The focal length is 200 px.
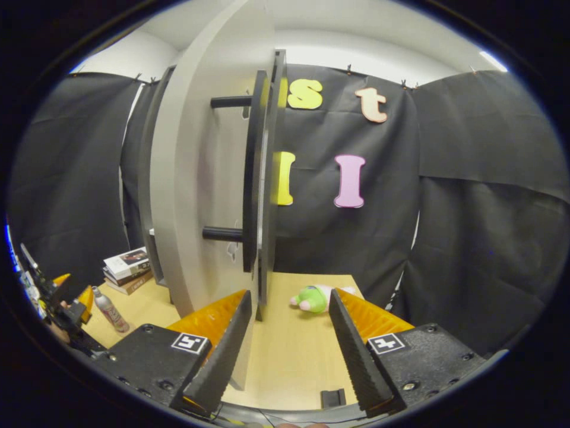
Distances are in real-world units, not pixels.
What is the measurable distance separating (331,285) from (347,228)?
277mm

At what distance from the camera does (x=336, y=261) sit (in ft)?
2.638

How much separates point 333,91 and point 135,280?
1244mm

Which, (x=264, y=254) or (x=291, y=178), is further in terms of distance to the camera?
(x=291, y=178)

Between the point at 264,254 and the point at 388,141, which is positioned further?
the point at 388,141

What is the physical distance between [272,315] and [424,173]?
0.880 meters

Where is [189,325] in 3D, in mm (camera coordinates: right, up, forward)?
(-56, -73, 82)

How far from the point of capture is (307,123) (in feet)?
2.397

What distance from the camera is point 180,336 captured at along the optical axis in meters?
0.063

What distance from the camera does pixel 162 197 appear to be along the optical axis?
88mm

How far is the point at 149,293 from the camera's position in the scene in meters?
0.524

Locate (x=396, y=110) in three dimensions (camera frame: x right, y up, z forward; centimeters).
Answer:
(52.9, 56.2, 66.5)

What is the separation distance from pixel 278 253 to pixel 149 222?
0.568 m

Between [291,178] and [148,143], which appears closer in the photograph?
[148,143]

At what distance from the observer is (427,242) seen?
2.121 ft

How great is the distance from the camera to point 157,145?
8.0cm

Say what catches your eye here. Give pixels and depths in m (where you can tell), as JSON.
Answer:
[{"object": "green plush toy", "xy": [312, 298], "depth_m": 0.491}, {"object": "door", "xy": [192, 196]}]

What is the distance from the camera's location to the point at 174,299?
0.340ft
